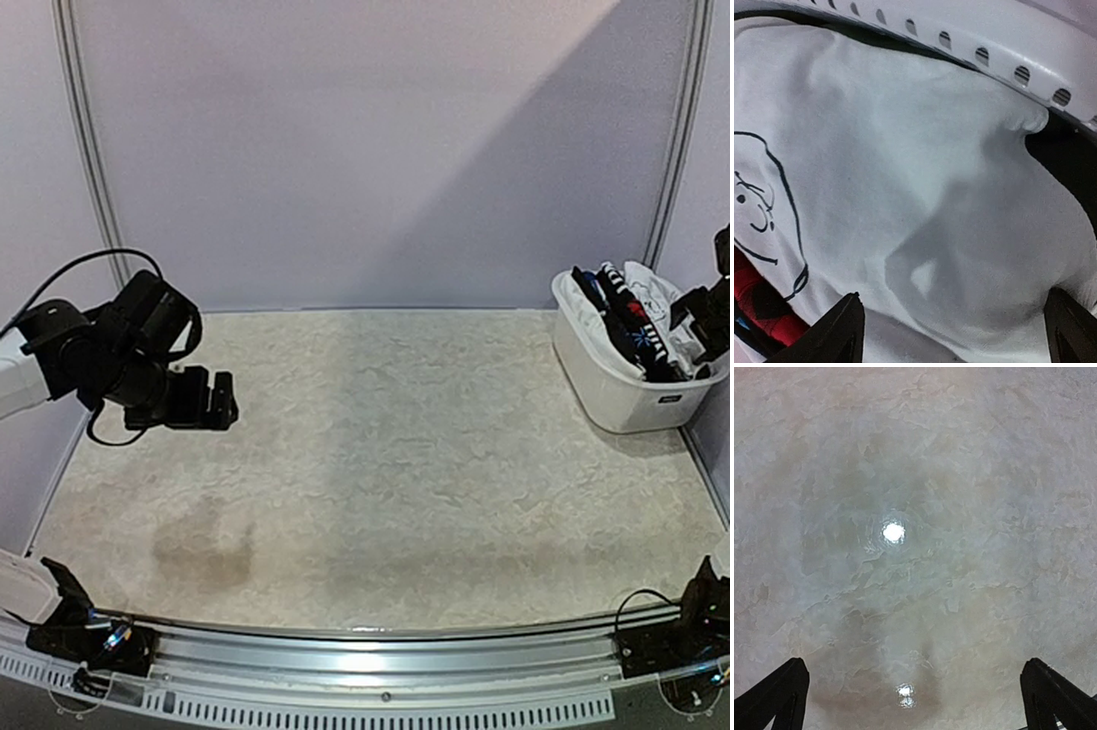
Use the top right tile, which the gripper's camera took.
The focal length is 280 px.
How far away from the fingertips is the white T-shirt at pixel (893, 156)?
about 6.3 centimetres
